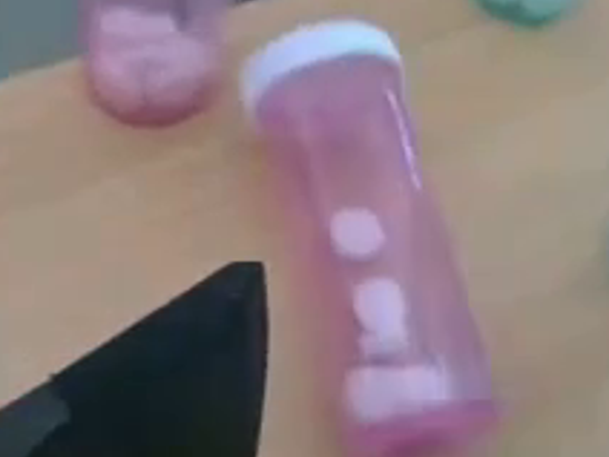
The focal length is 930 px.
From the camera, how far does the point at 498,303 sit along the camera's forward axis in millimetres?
151

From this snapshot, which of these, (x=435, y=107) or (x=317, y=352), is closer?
(x=317, y=352)

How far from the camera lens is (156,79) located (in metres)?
0.148

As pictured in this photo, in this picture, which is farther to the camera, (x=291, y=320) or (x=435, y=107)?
(x=435, y=107)

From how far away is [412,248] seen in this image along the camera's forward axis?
14.8 cm

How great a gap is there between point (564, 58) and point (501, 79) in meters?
0.015

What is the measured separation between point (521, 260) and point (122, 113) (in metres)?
0.071

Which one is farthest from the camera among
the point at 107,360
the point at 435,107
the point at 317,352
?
the point at 435,107

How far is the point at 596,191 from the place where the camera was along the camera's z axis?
164 millimetres

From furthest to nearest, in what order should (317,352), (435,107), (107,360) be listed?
(435,107)
(317,352)
(107,360)

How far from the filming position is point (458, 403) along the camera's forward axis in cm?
13.8

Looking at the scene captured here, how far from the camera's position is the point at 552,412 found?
144mm

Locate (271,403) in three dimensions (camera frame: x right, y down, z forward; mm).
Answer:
(-4, 25, 139)

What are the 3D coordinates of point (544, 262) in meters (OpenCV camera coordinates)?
(0.041, 0.006, 0.156)

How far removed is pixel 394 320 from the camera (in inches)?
5.61

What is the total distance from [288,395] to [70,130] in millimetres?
56

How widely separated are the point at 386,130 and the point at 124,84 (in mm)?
43

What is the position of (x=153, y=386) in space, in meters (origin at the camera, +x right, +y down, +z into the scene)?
(-0.012, 0.012, 0.075)

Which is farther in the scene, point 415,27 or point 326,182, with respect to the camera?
point 415,27

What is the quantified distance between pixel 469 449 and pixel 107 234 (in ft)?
0.210

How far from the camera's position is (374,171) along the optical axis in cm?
15.3

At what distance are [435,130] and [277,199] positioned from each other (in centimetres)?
3.2

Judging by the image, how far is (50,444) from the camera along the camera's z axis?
67 millimetres
